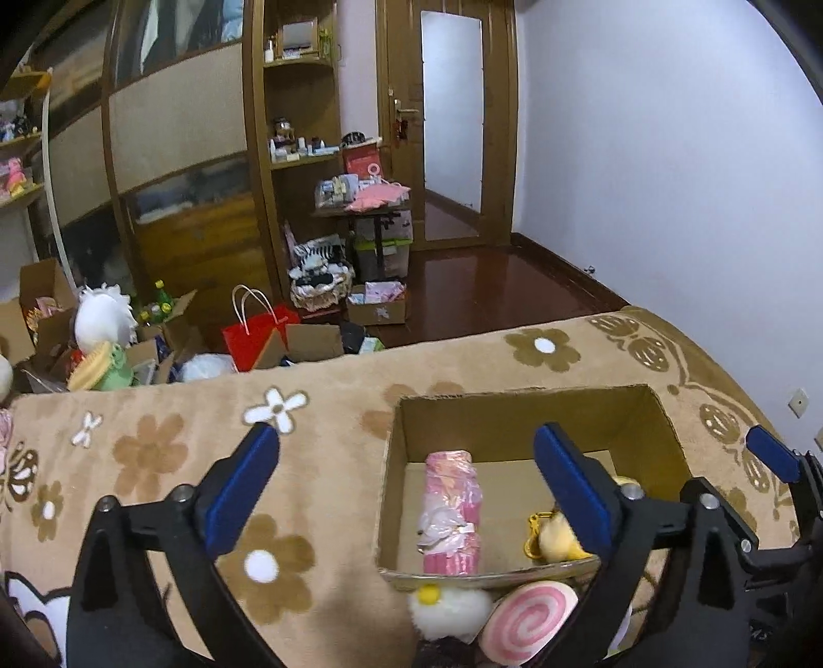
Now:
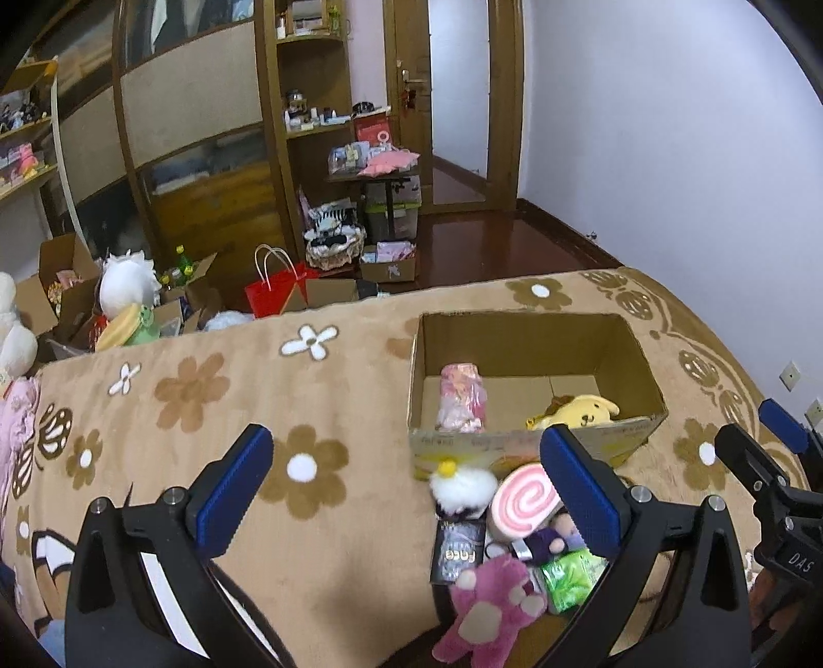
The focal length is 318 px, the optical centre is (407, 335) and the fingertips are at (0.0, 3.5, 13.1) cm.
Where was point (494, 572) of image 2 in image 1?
out of view
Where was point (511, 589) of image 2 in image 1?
out of view
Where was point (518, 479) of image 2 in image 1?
[518, 602]
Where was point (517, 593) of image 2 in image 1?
out of view
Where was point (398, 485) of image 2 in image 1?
[371, 595]
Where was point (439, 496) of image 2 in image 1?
[418, 622]
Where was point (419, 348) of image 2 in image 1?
[398, 436]
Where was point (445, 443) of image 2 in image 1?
[424, 581]
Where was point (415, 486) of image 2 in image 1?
[391, 600]
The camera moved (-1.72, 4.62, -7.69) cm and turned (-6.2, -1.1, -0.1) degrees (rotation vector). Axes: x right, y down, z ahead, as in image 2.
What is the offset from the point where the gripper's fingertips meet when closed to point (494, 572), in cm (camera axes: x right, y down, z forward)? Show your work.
Match in image 1: out of view, so can't triangulate
Estimated depth ~ 19.3 cm
Right of the camera ~ 6.9 cm
Down from the camera ~ 18.8 cm
Offset = (right, down, depth) - fingertips = (6.9, 18.8, 19.3) - (0.0, 3.5, 13.1) = (6.9, 15.3, 6.2) cm
Between the fingers? no
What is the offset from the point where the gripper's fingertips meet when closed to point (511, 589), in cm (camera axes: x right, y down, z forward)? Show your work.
Match in image 1: out of view, so can't triangulate
Estimated depth ~ 17.8 cm
Right of the camera ~ 8.0 cm
Down from the camera ~ 19.8 cm
Offset = (right, down, depth) - fingertips = (8.0, 19.8, 17.8) - (0.0, 3.5, 13.1) = (8.0, 16.3, 4.7) cm
Between the fingers? no
